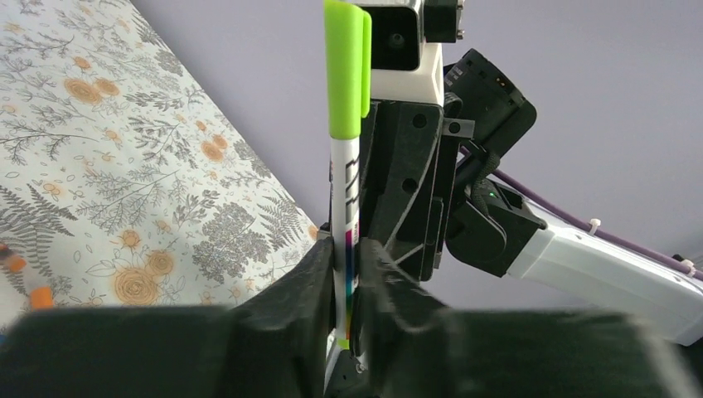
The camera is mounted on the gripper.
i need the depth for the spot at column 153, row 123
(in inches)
Approximately 19.7 inches.

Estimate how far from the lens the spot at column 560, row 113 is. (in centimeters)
The spot at column 560, row 113 sits about 58.0 centimeters away.

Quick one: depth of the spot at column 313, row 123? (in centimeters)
Maybe 66.6 centimeters.

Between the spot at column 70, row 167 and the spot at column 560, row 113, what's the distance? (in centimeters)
About 67.7 centimeters apart.

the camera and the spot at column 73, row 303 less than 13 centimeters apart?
Nope.

